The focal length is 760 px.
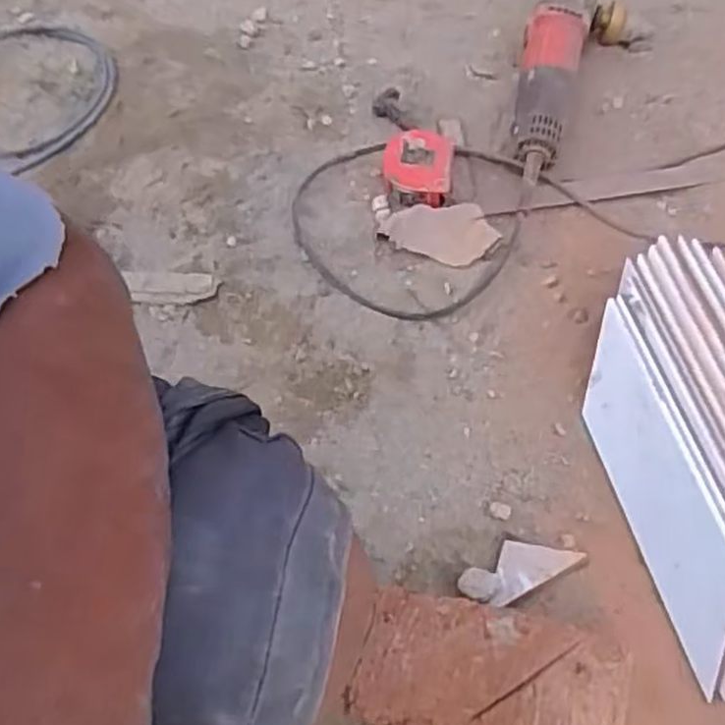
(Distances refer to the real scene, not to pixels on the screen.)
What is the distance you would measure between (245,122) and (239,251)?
17.2 centimetres

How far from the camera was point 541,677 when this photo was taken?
0.517 meters

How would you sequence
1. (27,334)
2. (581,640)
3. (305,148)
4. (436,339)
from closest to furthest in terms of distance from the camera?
(27,334) → (581,640) → (436,339) → (305,148)

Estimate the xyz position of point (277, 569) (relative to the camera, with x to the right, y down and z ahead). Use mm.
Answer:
(-27, 68, 253)

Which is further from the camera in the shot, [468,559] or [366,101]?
[366,101]

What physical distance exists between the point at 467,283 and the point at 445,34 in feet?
1.232

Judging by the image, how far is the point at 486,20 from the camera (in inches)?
36.58

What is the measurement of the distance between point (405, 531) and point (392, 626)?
9.9 cm

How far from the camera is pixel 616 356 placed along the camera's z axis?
0.635 meters

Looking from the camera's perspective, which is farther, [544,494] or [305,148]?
[305,148]

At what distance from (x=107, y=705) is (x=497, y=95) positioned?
80.9cm

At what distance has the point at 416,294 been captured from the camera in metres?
0.742

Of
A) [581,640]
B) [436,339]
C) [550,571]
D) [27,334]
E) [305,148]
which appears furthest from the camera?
[305,148]

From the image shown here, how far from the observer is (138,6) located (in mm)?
981

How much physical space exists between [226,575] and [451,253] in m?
0.557

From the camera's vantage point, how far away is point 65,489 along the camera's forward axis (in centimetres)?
20.8

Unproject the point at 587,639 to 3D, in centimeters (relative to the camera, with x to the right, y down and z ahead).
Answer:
(15.9, 19.5, 52.6)

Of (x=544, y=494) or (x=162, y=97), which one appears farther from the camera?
(x=162, y=97)

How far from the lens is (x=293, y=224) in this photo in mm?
789

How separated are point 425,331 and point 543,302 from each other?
12.2cm

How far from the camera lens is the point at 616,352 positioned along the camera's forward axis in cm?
63.4

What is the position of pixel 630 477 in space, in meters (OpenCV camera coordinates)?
(0.221, 0.095, 0.610)

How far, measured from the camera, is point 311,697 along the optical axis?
0.242 m
